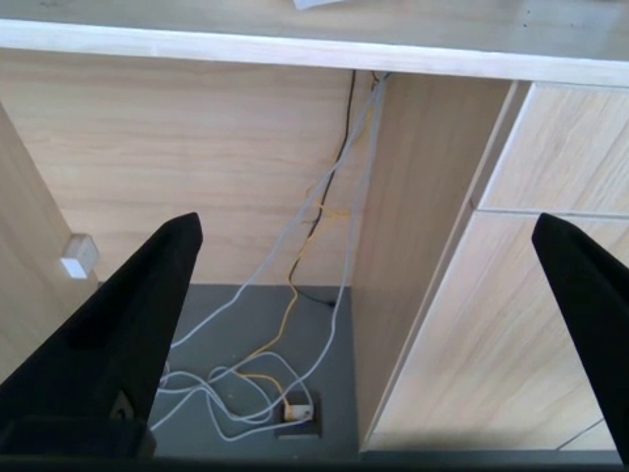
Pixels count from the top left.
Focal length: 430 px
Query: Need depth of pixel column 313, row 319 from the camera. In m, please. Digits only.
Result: 1.199
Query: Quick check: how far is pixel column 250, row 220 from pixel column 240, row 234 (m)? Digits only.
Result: 0.055
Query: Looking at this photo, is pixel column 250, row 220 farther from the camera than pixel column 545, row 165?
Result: Yep.
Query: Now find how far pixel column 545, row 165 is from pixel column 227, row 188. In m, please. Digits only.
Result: 0.772
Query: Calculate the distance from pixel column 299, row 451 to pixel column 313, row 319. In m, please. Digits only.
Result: 0.334
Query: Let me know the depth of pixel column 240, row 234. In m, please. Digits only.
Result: 1.120
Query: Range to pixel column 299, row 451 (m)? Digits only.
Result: 0.999
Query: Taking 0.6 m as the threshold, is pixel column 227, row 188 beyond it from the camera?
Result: Yep.
